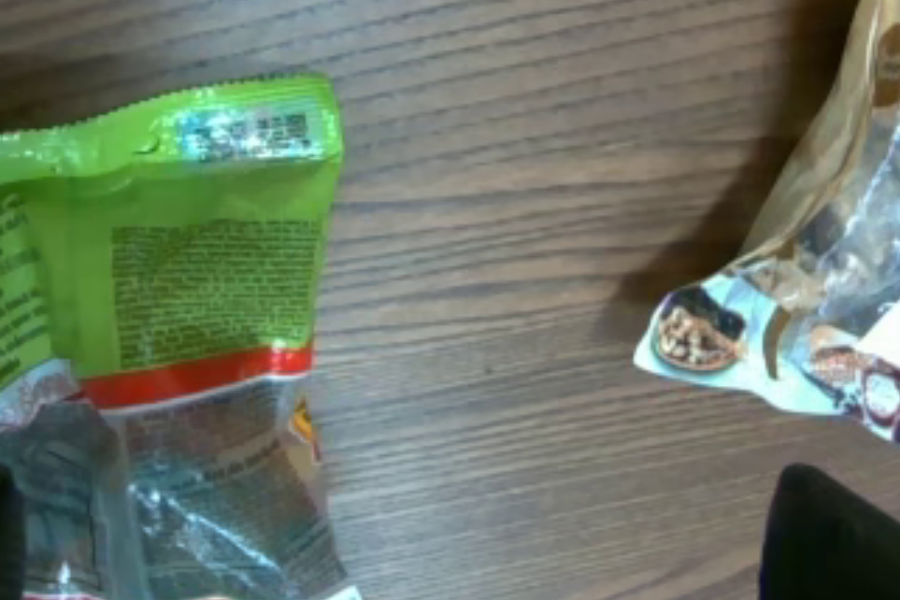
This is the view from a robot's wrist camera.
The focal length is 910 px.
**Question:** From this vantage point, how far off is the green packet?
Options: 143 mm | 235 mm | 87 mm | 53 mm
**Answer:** 235 mm

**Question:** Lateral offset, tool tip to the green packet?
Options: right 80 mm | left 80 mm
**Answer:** left 80 mm

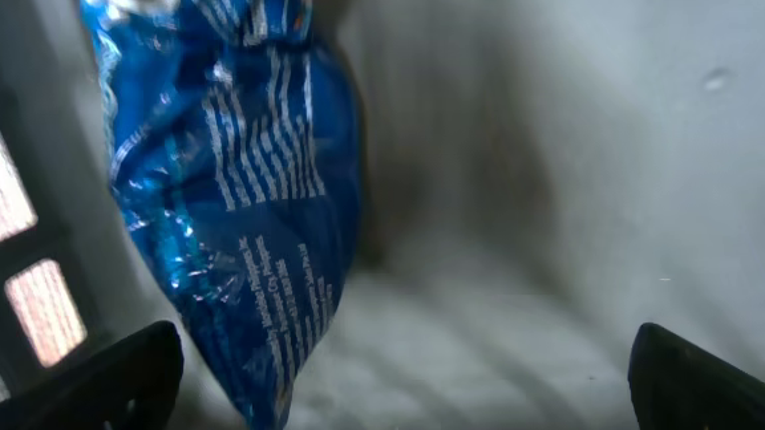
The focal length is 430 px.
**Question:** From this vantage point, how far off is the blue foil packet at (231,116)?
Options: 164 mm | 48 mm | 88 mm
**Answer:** 88 mm

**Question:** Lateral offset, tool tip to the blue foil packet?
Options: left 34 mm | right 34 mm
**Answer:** left 34 mm

